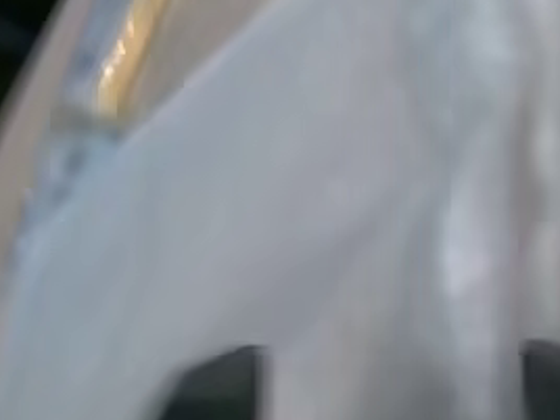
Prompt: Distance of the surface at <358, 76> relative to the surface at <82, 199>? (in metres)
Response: 0.19 metres

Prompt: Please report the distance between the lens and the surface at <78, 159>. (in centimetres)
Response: 37 centimetres

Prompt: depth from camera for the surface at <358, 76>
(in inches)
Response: 7 inches

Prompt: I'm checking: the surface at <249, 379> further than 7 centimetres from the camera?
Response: yes

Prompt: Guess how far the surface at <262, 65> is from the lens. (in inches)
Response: 9 inches

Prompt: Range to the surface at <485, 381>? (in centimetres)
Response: 11 centimetres

